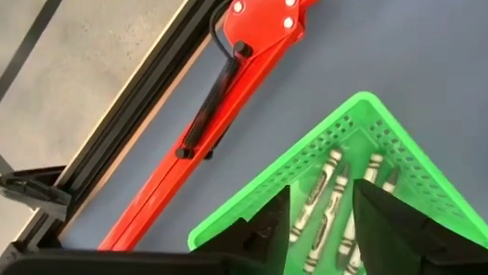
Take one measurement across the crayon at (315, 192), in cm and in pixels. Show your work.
True size: about 8.1 cm
Opposite edges: (291, 242), (338, 149)
Size in the image = sqrt((338 - 291)^2 + (242 - 149)^2) = 104 px
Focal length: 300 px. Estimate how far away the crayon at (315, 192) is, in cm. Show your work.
Depth = focal length * true size / size in the image = 300 * 8.1 / 104 = 23.4 cm
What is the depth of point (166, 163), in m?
0.211
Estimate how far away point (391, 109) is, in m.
0.223
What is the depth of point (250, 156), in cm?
24.9
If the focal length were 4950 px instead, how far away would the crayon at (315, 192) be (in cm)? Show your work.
Depth = focal length * true size / size in the image = 4950 * 8.1 / 104 = 385.5 cm
